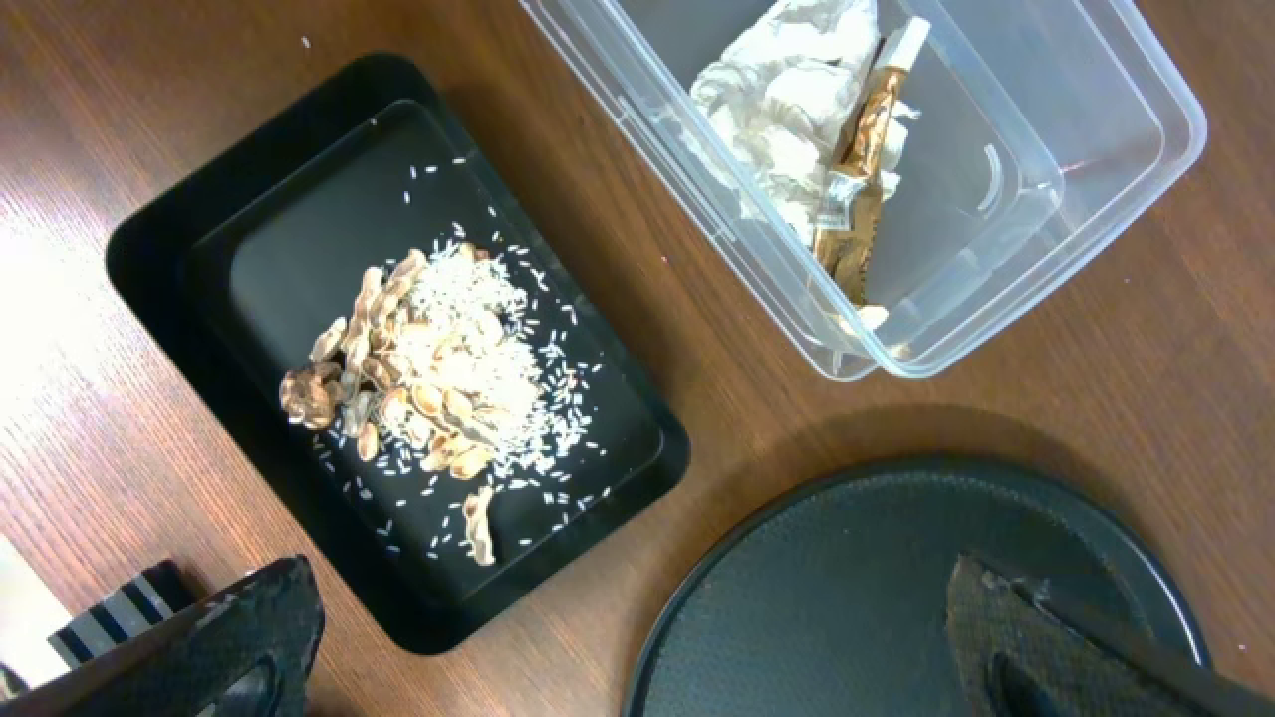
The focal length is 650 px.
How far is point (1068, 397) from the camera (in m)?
0.396
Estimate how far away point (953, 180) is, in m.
0.384
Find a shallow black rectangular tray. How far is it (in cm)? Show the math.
Position in the image: (180, 220)
Opposite edges: (239, 142), (559, 569)
Span in pixels = √((559 − 239)² + (569 − 142)²) = 534 px
True span ≈ 28.2 cm
Distance = focal length × true span ÷ span in pixels = 650 × 28.2 ÷ 534 = 34.3 cm
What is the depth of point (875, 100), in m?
0.319
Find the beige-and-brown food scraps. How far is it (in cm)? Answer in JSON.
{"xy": [429, 369], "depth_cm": 36.1}
